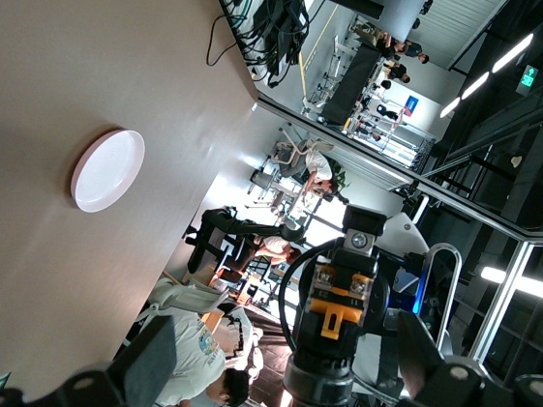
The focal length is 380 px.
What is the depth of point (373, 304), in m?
0.385
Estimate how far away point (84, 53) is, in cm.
57.1
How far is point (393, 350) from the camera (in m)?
0.398
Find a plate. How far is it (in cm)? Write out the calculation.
Pixel: (106, 170)
Edges: (75, 201), (140, 136)
Apparent span = sqrt((140 - 75)^2 + (201 - 136)^2) = 92 px
Real span: about 18.0 cm
Distance from the camera = focal length * real span / apparent span = 380 * 18.0 / 92 = 74.3 cm
